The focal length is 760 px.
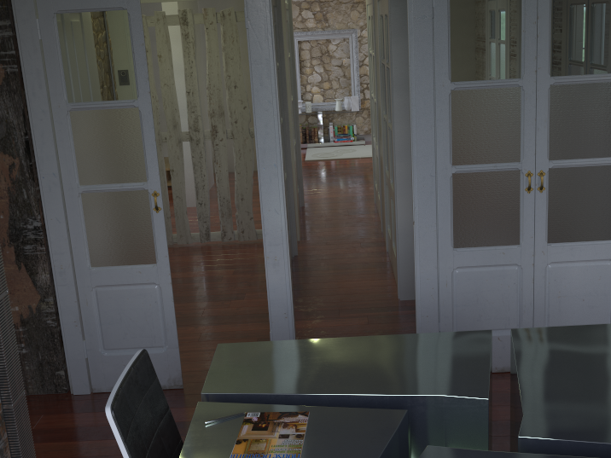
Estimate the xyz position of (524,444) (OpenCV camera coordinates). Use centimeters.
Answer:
(69, 68, 236)

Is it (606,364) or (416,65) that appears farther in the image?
(416,65)

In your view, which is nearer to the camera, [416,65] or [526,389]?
[526,389]

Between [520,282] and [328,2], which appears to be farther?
[328,2]

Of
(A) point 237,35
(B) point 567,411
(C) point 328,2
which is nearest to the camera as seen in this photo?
(B) point 567,411

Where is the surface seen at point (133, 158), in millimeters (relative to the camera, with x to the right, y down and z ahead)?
(-892, -369, 3950)

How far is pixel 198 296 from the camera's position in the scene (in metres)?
5.72

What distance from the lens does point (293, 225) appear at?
21.3ft

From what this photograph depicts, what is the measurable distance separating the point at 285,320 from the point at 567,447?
204 centimetres

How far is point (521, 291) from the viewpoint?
13.4 feet

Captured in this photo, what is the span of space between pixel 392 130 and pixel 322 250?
1845 mm

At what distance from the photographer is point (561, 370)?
2.76 m

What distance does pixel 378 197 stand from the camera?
7540 millimetres

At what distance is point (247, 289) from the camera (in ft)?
19.0

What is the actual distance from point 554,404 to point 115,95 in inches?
101

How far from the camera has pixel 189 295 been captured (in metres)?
5.75

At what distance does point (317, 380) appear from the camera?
2.82m

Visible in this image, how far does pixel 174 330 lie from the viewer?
4.18 metres

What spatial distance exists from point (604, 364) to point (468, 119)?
60.1 inches

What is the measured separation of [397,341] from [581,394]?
0.78 metres

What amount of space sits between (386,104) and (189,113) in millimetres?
1977

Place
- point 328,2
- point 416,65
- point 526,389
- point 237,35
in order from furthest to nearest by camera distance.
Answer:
point 328,2 > point 237,35 > point 416,65 > point 526,389

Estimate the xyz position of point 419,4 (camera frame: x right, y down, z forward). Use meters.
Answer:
(0.56, -1.10, 3.67)
